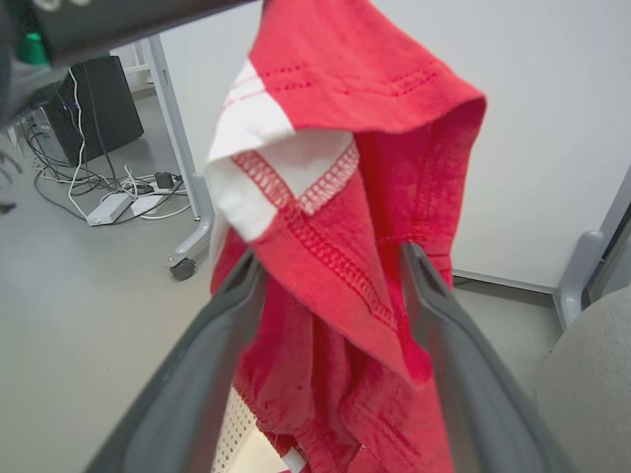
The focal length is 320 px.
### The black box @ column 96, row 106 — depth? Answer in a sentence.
The black box @ column 96, row 106 lies at roughly 1.669 metres from the camera.

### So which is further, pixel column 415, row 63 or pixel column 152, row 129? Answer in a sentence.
Of pixel column 415, row 63 and pixel column 152, row 129, the camera is farther from pixel column 152, row 129.

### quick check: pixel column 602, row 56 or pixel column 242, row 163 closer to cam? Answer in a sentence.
Between pixel column 602, row 56 and pixel column 242, row 163, the one more in the foreground is pixel column 242, row 163.

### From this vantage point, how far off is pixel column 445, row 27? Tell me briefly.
Pixel column 445, row 27 sits 0.503 metres from the camera.

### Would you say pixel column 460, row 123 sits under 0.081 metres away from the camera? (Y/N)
N.

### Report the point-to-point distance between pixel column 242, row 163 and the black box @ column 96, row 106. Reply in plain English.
Straight-line distance, pixel column 242, row 163 to the black box @ column 96, row 106: 2.038 metres.

